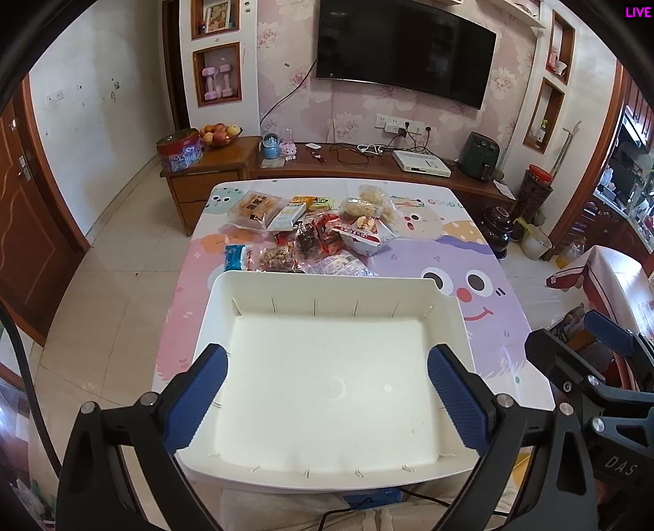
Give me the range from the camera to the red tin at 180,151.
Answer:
The red tin at 180,151 sits about 0.96 m away.
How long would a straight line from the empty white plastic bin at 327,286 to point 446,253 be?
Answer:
It's about 0.30 m.
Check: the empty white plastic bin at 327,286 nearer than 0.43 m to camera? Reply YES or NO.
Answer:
YES
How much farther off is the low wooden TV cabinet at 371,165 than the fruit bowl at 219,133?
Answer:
Looks like 0.22 m.
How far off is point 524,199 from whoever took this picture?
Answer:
Looks like 1.35 m.
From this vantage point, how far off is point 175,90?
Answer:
1.89 m, roughly.
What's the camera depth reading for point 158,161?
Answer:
It's roughly 2.18 m from the lens.
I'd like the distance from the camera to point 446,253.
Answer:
It's roughly 0.48 m from the lens.
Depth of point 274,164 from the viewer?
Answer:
1.28 m, roughly.
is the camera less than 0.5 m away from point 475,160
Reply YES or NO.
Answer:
NO
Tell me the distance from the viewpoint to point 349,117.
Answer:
Approximately 1.36 m.
